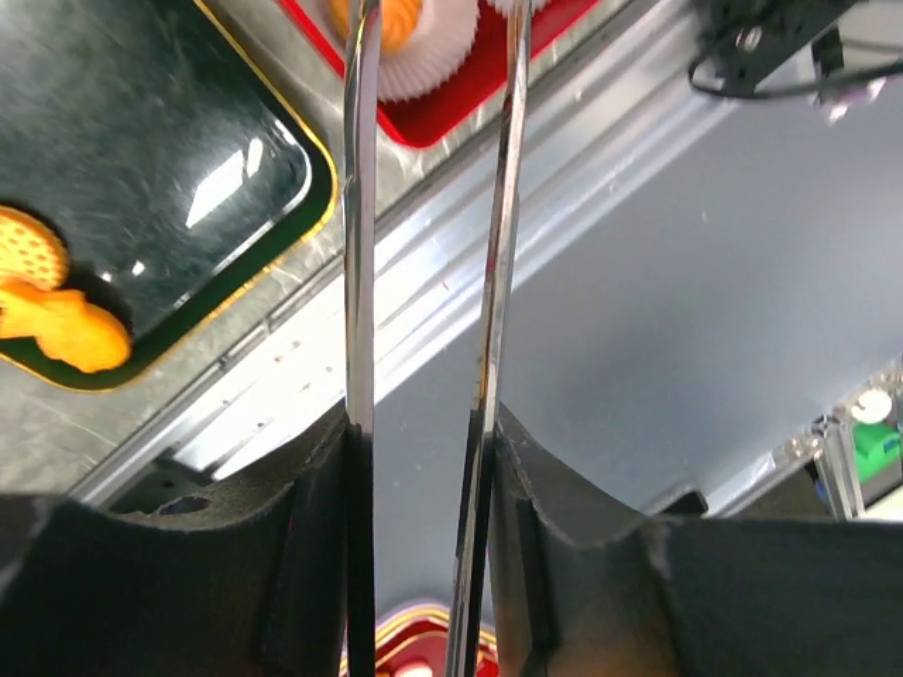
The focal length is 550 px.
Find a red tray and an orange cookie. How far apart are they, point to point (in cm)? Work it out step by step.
Red tray: pixel (415, 123), depth ≈ 24.0 cm
Orange cookie: pixel (33, 253), depth ≈ 24.6 cm
Gap in the image plane ≈ 18.2 cm
Depth gap = 24.6 − 24.0 = 0.6 cm
Distance = √(gap in the image plane² + depth gap²) = √(18.2² + 0.6²) = 18.2 cm
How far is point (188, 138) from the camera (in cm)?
25.3
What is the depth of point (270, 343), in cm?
32.9
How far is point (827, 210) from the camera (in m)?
0.42
